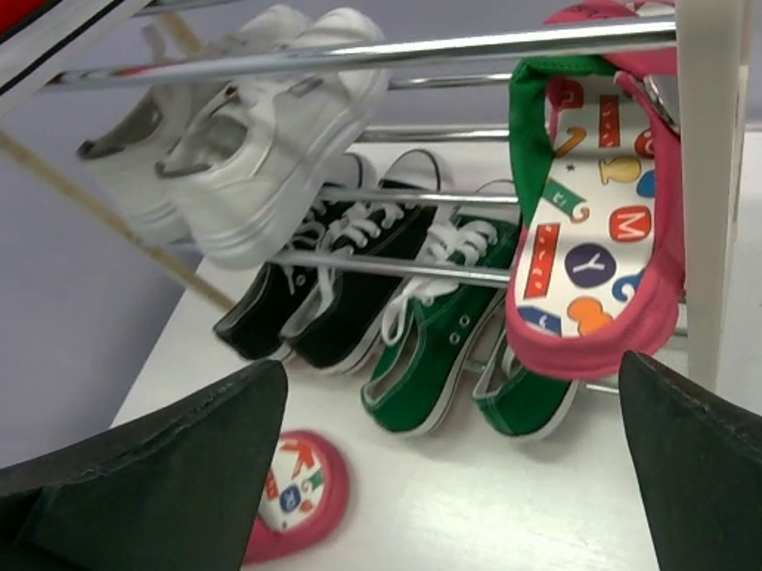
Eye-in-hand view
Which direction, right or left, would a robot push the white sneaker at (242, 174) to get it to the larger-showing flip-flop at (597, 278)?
Right.
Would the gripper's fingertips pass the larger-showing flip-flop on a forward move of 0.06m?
No.
